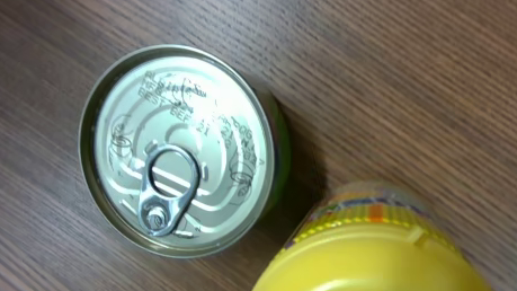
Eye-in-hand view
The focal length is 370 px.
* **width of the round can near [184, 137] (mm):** 76
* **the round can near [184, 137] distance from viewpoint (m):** 0.13
